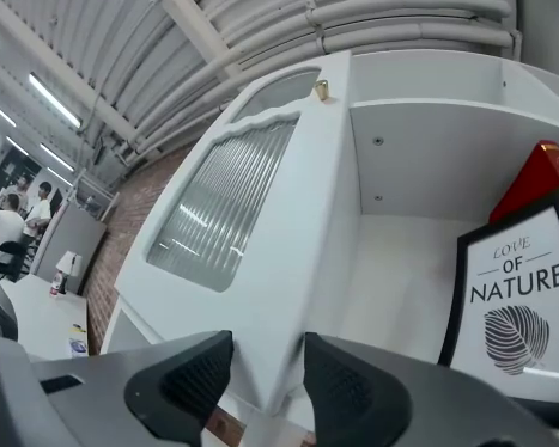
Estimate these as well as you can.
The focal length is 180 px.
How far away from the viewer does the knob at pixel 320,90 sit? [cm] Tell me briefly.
From the viewpoint of this photo, the knob at pixel 320,90 is 21.0 centimetres away.

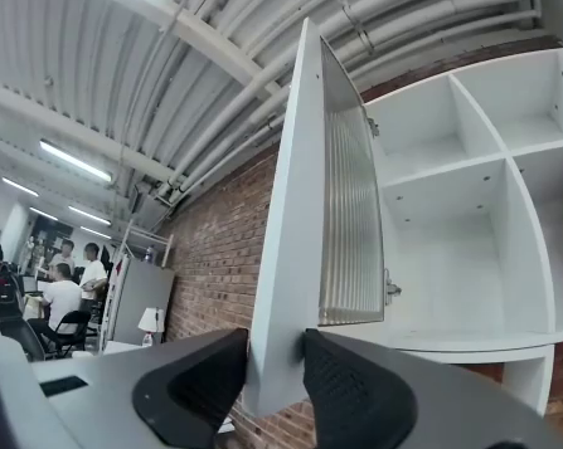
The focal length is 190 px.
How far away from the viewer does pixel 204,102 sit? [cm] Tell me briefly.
From the viewpoint of this photo, pixel 204,102 is 155.0 centimetres away.

